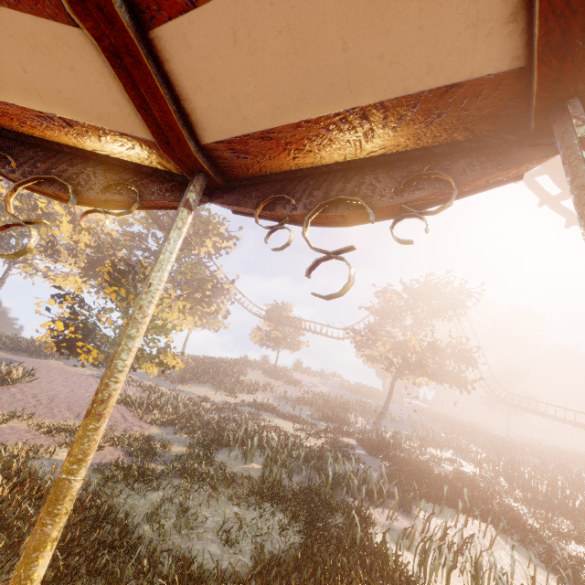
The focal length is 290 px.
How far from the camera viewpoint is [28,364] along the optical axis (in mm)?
24031

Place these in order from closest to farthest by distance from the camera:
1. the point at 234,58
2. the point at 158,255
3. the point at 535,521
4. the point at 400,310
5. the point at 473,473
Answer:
the point at 234,58 < the point at 158,255 < the point at 535,521 < the point at 473,473 < the point at 400,310

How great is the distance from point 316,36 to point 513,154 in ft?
3.54

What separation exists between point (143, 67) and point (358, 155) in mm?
1161

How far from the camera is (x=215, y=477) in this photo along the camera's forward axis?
9.13m

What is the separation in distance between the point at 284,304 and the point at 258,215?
160ft

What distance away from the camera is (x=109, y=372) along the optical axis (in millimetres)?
1395

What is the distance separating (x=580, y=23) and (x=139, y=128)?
194 cm

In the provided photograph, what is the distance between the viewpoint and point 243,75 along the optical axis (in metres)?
1.30

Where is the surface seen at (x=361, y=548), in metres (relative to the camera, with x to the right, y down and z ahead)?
(1.81, 6.73, 7.68)

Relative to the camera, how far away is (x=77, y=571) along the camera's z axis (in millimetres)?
4805

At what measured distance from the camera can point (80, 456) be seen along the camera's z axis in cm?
126

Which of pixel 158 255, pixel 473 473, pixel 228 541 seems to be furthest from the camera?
pixel 473 473

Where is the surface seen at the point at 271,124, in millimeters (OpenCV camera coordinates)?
(-106, -864, 1506)

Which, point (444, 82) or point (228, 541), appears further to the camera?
point (228, 541)

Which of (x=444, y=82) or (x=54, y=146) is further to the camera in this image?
(x=54, y=146)

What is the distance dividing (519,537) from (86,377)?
29.0 meters

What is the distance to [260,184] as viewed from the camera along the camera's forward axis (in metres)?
2.03

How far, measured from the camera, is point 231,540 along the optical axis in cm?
691

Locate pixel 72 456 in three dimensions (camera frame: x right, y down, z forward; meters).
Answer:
(-0.94, 0.70, 1.25)

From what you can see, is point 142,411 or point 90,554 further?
point 142,411

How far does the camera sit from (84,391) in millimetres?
18906

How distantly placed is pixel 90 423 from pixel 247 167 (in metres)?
1.67
